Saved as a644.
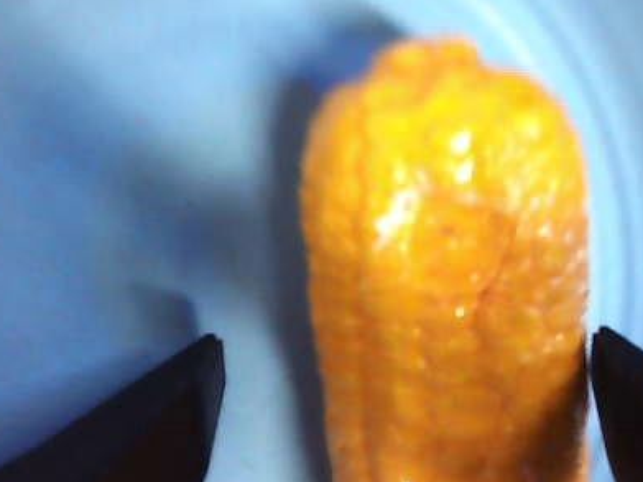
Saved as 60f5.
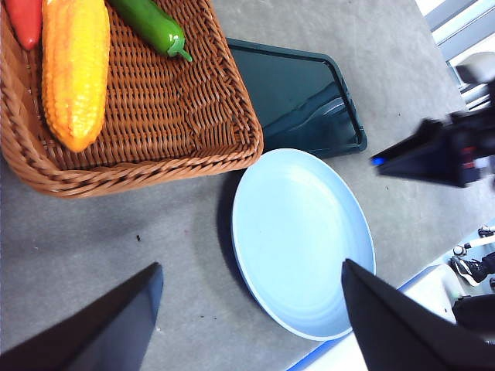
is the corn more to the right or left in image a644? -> right
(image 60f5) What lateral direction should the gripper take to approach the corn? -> left
